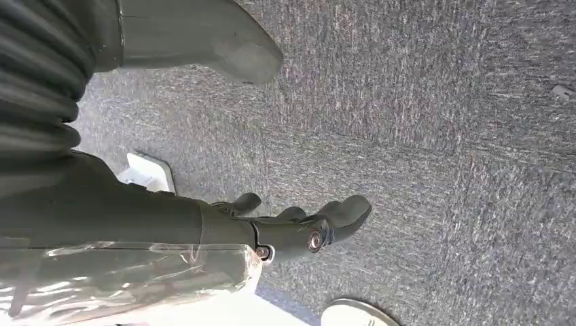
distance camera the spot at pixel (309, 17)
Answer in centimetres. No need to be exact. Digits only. 64
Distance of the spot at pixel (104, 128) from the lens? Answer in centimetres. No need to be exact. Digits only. 143
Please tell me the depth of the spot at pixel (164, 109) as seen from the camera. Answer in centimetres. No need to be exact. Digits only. 109
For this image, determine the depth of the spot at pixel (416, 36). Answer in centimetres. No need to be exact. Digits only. 54
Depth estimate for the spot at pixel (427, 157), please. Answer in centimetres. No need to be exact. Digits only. 63
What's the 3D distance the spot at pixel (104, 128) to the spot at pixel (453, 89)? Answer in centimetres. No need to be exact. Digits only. 150
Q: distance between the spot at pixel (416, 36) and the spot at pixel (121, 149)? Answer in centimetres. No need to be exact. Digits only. 137
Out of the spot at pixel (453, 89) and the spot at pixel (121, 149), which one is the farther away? spot at pixel (121, 149)
